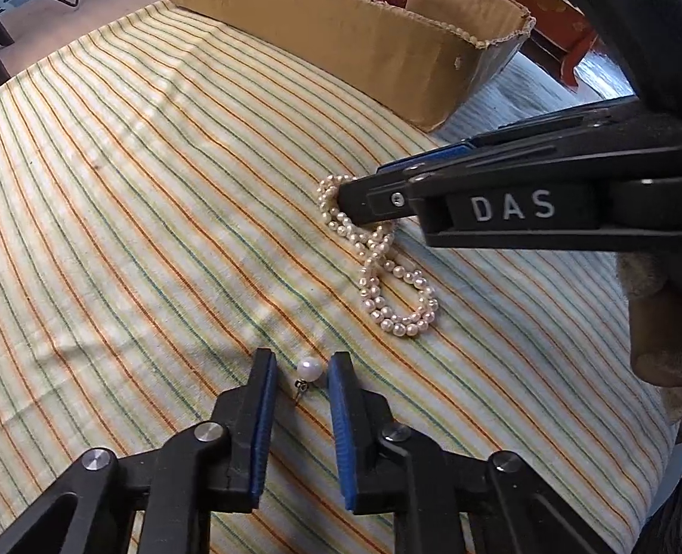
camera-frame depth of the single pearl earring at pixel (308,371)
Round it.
~0.12 m
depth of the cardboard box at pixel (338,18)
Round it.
~0.16 m
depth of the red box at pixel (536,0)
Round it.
~0.99 m
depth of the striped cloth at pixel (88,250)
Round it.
~0.12 m
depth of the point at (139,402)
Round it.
~0.10 m
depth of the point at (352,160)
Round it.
~0.17 m
